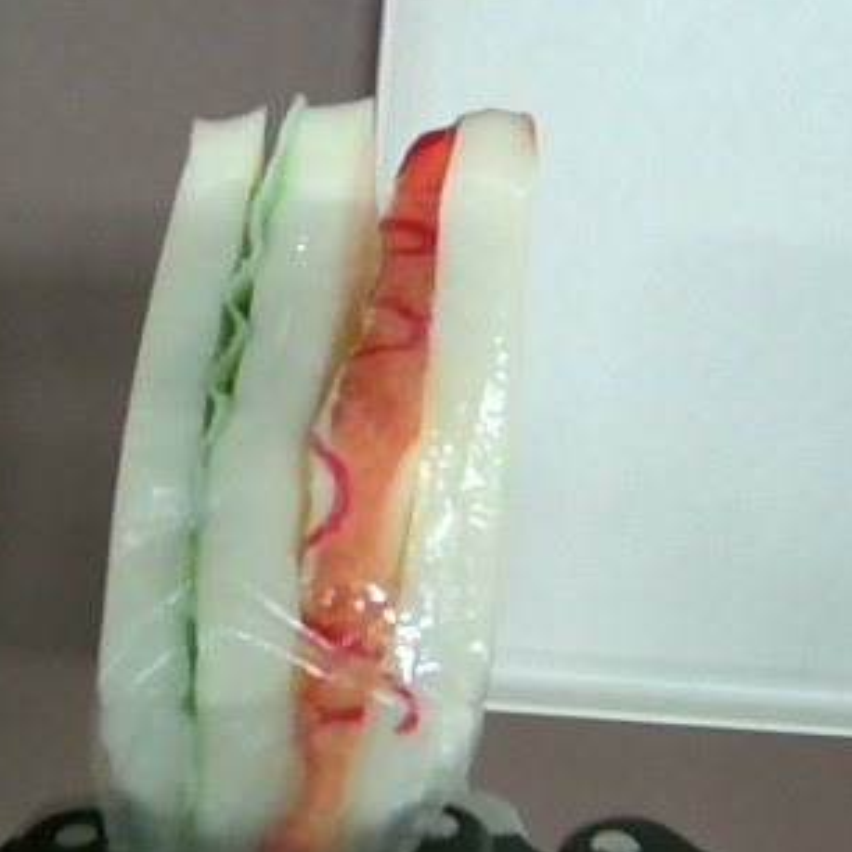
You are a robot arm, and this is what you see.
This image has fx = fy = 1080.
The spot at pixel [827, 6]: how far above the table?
~0 millimeters
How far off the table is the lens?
~344 millimeters
